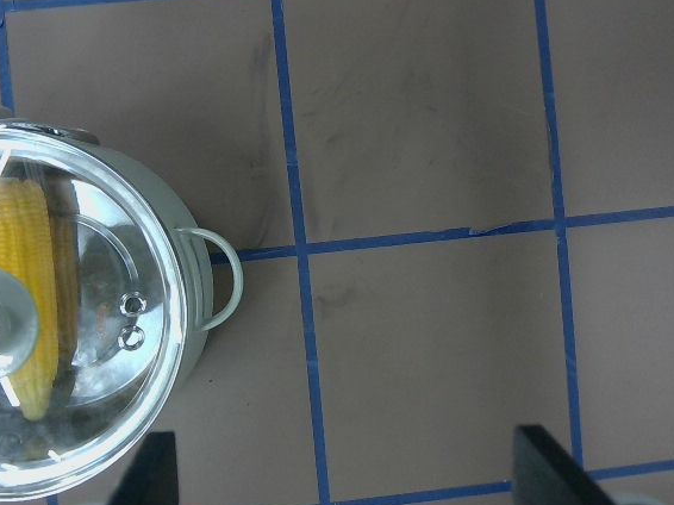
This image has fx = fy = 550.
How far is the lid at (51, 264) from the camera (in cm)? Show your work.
Physical size ≈ 24.1 cm
Edge pixels: (51, 137), (51, 493)
Size in the image = 493 − 137 = 356 px
Distance = focal length × physical size ÷ size in the image = 550 × 24.1 ÷ 356 = 37.2 cm
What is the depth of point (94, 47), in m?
0.490
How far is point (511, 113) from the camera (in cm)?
50.7
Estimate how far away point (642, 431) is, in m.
0.524
